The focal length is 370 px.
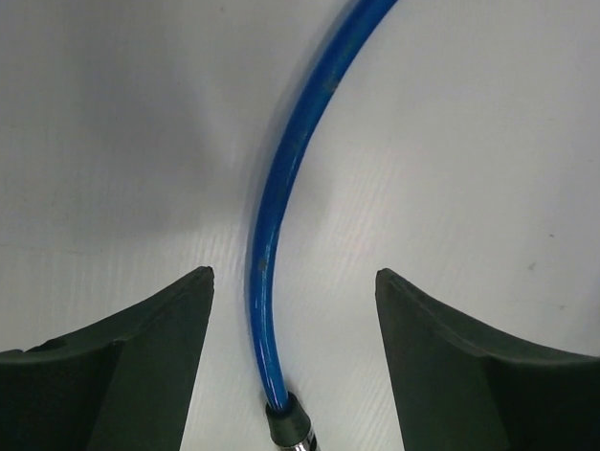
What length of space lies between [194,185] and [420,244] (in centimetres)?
13.0

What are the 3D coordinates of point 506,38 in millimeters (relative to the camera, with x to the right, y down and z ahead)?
(102, -92, 181)

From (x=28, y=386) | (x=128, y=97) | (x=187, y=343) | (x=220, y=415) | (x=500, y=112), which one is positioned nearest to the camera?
(x=28, y=386)

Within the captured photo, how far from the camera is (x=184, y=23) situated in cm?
13.9

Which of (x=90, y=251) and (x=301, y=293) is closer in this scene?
(x=90, y=251)

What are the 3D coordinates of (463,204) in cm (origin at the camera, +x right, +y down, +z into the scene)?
(9.4, -1.2, 21.3)

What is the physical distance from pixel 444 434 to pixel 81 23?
0.545ft

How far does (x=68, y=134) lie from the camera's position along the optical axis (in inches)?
5.54

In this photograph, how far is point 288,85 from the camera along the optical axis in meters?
0.159

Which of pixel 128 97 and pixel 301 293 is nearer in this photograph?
pixel 128 97

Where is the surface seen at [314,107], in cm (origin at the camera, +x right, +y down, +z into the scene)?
(0.6, -5.1, 16.0)

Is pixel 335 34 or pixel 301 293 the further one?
pixel 301 293

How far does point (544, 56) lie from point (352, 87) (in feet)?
0.360

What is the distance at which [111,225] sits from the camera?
158mm

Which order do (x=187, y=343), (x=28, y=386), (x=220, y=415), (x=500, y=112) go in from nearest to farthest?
(x=28, y=386) → (x=187, y=343) → (x=500, y=112) → (x=220, y=415)

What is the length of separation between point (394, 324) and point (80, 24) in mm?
148

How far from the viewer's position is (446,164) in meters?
0.199

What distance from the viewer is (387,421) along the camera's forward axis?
0.269 meters

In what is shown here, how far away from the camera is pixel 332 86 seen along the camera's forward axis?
160 millimetres

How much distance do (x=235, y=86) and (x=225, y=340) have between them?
0.418 ft

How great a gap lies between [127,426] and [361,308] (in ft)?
0.525

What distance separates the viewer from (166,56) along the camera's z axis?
5.54 inches

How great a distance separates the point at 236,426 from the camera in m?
0.225
